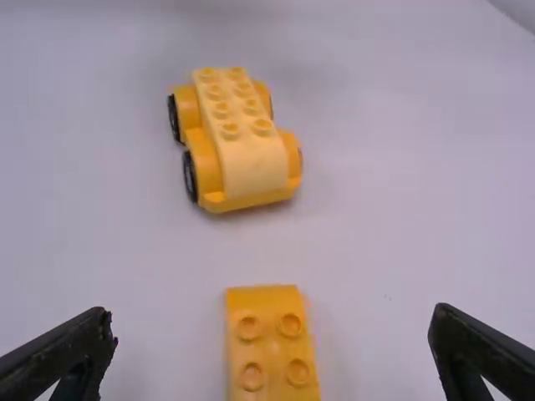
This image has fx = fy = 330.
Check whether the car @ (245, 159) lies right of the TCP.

no

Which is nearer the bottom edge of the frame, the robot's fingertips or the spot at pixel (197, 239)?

The robot's fingertips are nearer the bottom of the frame than the spot at pixel (197, 239).

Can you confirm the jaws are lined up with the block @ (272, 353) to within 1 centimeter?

no

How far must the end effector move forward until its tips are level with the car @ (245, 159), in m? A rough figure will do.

Still 0.08 meters.

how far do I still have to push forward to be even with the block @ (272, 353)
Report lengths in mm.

15 millimeters.

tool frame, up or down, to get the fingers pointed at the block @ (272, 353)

The gripper should go down.

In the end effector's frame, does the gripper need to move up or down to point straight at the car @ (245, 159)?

The gripper should go up.

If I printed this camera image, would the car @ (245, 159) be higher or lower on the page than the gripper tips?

In the camera image, the car @ (245, 159) appears higher than the gripper tips.

